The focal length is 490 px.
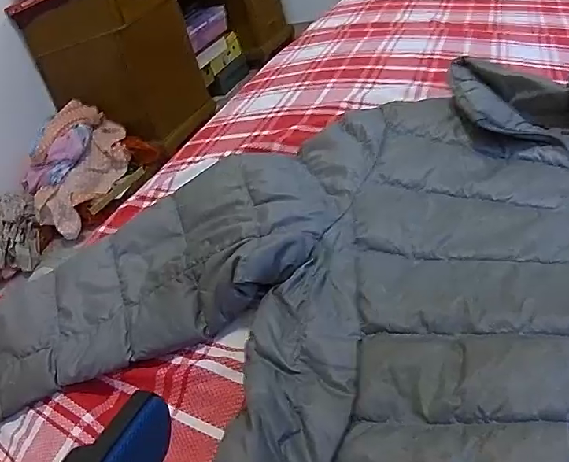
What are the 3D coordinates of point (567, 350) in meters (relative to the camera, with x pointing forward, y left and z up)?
(0.222, -0.149, -0.064)

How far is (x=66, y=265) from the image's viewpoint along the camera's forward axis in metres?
0.41

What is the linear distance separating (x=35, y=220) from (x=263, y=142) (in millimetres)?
1344

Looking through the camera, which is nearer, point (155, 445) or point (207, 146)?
point (155, 445)

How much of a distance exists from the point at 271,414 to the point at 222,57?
192.8cm

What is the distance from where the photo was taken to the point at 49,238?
5.201 feet

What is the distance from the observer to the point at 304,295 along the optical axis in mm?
305

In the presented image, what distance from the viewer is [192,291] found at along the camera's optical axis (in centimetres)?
33.5

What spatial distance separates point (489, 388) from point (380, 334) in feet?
0.24

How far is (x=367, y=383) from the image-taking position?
252mm

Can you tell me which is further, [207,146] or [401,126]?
[207,146]

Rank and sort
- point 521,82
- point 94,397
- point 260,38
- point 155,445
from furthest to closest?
point 260,38 > point 521,82 > point 94,397 > point 155,445

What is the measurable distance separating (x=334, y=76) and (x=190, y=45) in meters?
1.24

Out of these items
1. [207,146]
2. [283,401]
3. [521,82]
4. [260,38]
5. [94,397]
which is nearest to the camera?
[283,401]

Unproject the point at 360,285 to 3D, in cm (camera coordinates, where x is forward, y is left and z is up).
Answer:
(30.5, -4.8, -3.5)

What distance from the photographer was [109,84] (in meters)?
1.54

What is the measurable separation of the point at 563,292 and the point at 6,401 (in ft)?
1.28

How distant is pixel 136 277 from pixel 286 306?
13.3 cm

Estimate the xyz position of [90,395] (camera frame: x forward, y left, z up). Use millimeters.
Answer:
(305, 139, -110)

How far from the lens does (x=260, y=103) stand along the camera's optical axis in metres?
0.60

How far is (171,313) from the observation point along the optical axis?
0.33 meters

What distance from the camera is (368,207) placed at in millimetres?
352
